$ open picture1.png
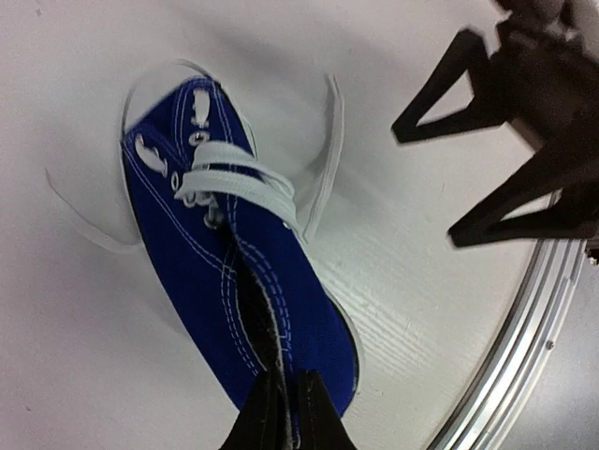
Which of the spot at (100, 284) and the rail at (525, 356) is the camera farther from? The rail at (525, 356)
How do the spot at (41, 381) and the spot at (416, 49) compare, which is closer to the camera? The spot at (41, 381)
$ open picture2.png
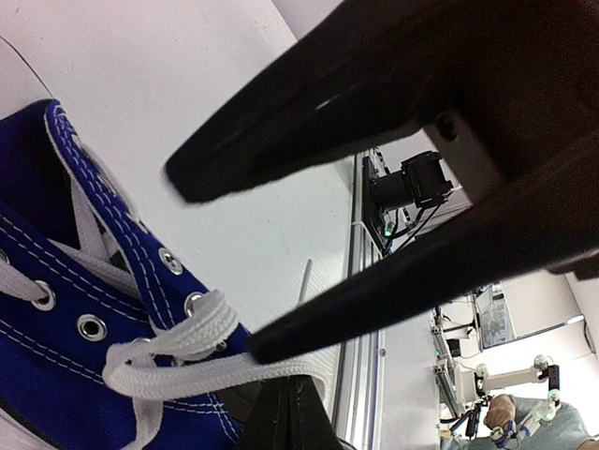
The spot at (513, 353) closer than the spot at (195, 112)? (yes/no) No
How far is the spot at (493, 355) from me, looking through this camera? Approximately 286.6 cm
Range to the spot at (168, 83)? Approximately 20.1 cm
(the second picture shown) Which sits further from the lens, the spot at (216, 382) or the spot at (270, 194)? The spot at (270, 194)
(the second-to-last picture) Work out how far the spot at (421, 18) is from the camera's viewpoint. Approximately 28.9 cm
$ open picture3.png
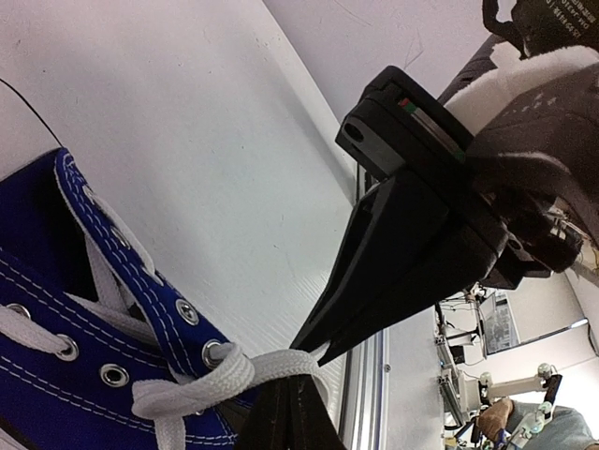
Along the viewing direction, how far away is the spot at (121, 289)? Approximately 8.8 cm
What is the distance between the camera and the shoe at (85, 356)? Approximately 7.5 cm
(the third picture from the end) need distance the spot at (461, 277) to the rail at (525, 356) Approximately 13.8 cm
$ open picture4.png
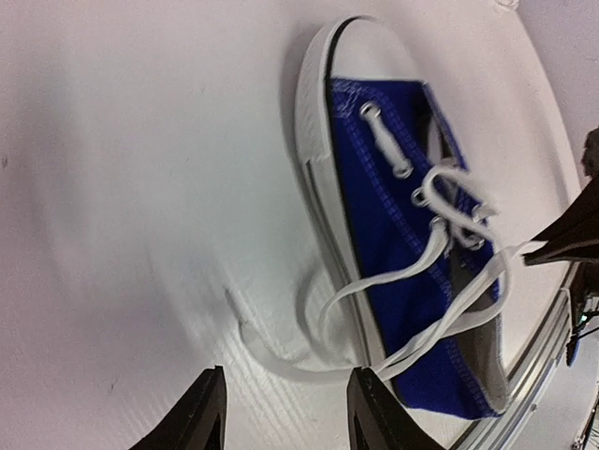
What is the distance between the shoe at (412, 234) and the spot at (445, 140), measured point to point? Approximately 5.5 cm
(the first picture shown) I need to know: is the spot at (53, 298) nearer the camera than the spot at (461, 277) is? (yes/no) Yes
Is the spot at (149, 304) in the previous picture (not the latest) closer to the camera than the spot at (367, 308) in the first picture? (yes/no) Yes
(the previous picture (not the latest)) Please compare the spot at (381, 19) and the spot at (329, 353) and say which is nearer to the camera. The spot at (329, 353)
